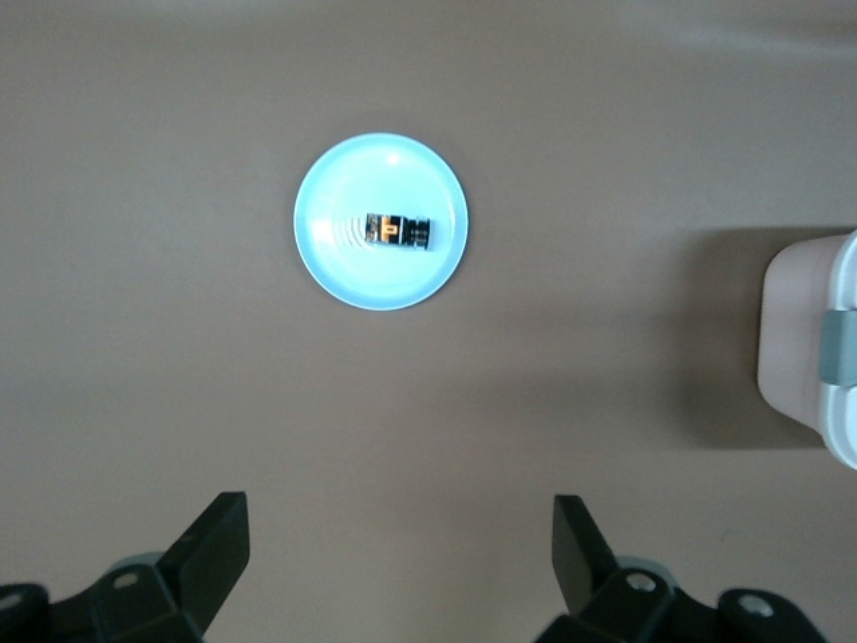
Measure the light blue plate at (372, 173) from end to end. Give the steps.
Real span ≈ 18.7 cm
Edges: (381, 133), (381, 310)
Span in the image = 310 - 133 = 177 px
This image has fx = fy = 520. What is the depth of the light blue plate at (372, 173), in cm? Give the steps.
Distance = focal length × real span / span in the image = 520 × 18.7 / 177 = 54.9 cm
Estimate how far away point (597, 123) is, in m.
0.562
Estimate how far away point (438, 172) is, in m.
0.554
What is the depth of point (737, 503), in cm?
61.6
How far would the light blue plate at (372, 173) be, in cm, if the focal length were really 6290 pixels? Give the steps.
Distance = focal length × real span / span in the image = 6290 × 18.7 / 177 = 664.5 cm
